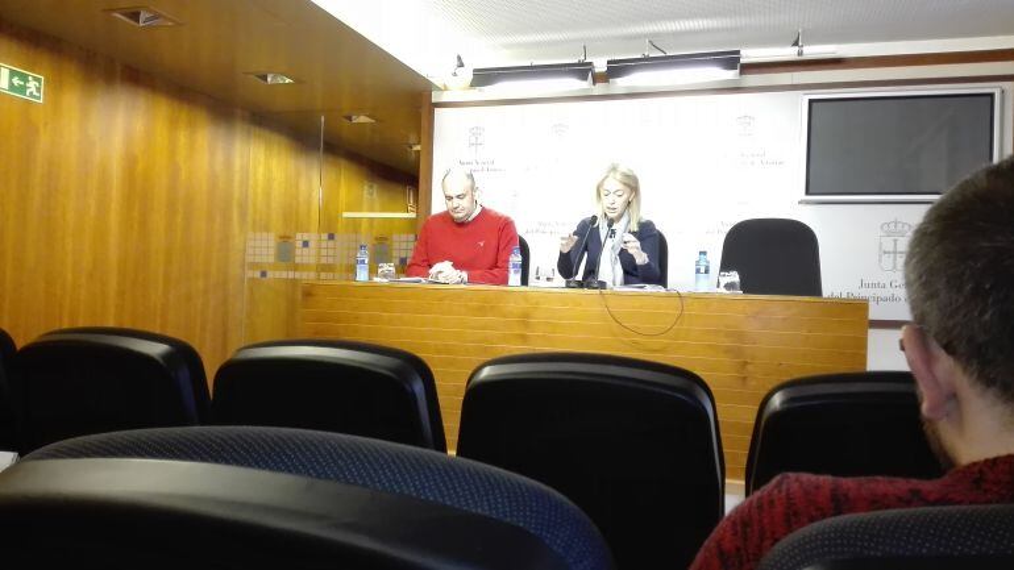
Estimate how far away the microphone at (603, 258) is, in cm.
363.0
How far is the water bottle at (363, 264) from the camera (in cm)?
380.1
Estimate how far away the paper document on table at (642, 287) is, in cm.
298.6
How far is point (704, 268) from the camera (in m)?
3.35
